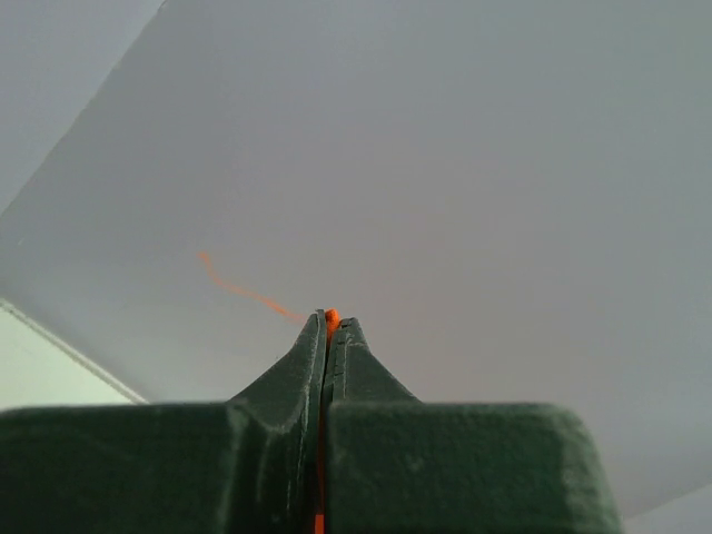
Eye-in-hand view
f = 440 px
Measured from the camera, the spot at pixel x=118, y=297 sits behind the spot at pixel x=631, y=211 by 0.094 m.
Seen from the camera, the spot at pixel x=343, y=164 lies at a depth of 0.597 m.
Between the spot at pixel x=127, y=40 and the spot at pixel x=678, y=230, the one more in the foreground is the spot at pixel x=127, y=40.
